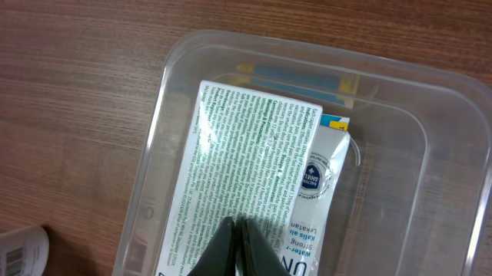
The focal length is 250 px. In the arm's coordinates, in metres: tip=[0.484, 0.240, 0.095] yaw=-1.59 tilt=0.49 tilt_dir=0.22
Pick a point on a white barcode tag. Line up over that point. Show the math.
White barcode tag: at (19, 251)
Going straight down, the gripper lands at: (260, 187)
Offset right in the image ≈ -0.191 m
Offset up in the image ≈ -0.054 m
Image right, in the arm's axes = (cos(yaw), sin(yaw)) = (cos(-1.59), sin(-1.59)) = (-0.019, -1.000)
Image up, in the arm's axes = (-sin(yaw), cos(yaw)) = (1.000, -0.019)
Move = offset right * image right + offset up * image up = -0.191 * (-0.019, -1.000) + (-0.054) * (1.000, -0.019) = (-0.050, 0.192) m
Goal = tip + move = (0.484, 0.240) + (-0.050, 0.192) = (0.434, 0.432) m
Distance to move = sqrt((-0.050)^2 + 0.192^2) = 0.198 m
Already lined up (within 0.02 m)? 0.198 >= 0.02, so no
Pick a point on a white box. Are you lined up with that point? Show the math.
White box: at (246, 153)
Going straight down, the gripper lands at: (260, 187)
Offset right in the image ≈ 0.000 m
Offset up in the image ≈ 0.028 m
Image right, in the arm's axes = (cos(yaw), sin(yaw)) = (cos(-1.59), sin(-1.59)) = (-0.019, -1.000)
Image up, in the arm's axes = (-sin(yaw), cos(yaw)) = (1.000, -0.019)
Move = offset right * image right + offset up * image up = 0.000 * (-0.019, -1.000) + 0.028 * (1.000, -0.019) = (0.028, -0.001) m
Goal = tip + move = (0.484, 0.240) + (0.028, -0.001) = (0.512, 0.239) m
Distance to move = sqrt(0.028^2 + (-0.001)^2) = 0.028 m
Lined up (within 0.02 m)? 0.028 >= 0.02, so no
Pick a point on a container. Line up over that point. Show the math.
Container: at (308, 52)
Going straight down, the gripper lands at: (260, 187)
Offset right in the image ≈ 0.038 m
Offset up in the image ≈ 0.108 m
Image right, in the arm's axes = (cos(yaw), sin(yaw)) = (cos(-1.59), sin(-1.59)) = (-0.019, -1.000)
Image up, in the arm's axes = (-sin(yaw), cos(yaw)) = (1.000, -0.019)
Move = offset right * image right + offset up * image up = 0.038 * (-0.019, -1.000) + 0.108 * (1.000, -0.019) = (0.107, -0.040) m
Goal = tip + move = (0.484, 0.240) + (0.107, -0.040) = (0.591, 0.200) m
Distance to move = sqrt(0.107^2 + (-0.040)^2) = 0.114 m
Already lined up (within 0.02 m)? 0.114 >= 0.02, so no
